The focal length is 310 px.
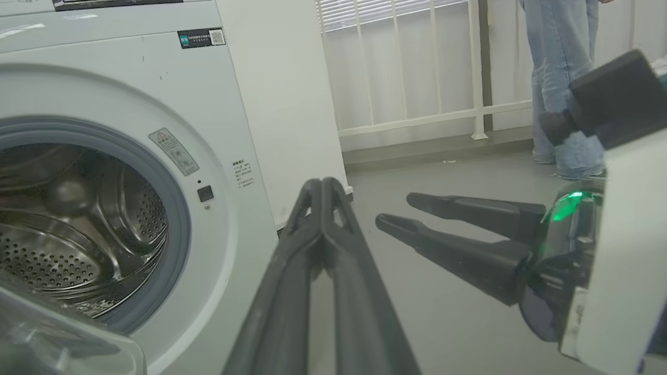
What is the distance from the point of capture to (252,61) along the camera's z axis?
1.080 metres

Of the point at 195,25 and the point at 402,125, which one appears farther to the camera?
the point at 402,125

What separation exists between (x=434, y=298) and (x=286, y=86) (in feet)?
2.924

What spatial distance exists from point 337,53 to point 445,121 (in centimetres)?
76.0

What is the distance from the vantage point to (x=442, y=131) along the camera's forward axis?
188.6 cm

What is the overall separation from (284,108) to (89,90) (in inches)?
33.31

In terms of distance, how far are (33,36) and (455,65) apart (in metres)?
1.781

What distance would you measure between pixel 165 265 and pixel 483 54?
1760mm

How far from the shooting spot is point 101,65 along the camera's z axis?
1.218 ft

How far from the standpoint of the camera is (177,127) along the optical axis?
457mm

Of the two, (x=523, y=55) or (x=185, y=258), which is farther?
(x=523, y=55)

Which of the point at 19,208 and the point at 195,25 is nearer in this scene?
the point at 195,25

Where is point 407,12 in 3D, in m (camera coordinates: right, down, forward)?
(0.397, -0.944, 1.613)

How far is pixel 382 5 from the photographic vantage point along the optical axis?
1615 mm

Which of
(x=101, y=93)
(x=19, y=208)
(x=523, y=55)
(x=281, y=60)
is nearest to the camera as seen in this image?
(x=101, y=93)

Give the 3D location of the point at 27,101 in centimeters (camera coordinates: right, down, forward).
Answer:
(-37.1, -10.4, 34.7)

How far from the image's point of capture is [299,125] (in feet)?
4.120

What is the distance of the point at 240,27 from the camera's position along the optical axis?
1024mm

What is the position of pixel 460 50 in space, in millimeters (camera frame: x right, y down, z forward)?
(690, -750, 1648)

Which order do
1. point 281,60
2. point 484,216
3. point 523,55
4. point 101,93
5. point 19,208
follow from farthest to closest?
1. point 523,55
2. point 281,60
3. point 19,208
4. point 101,93
5. point 484,216

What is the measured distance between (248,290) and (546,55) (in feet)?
4.262

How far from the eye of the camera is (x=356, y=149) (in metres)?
2.063

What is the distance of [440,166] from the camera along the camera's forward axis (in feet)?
5.636
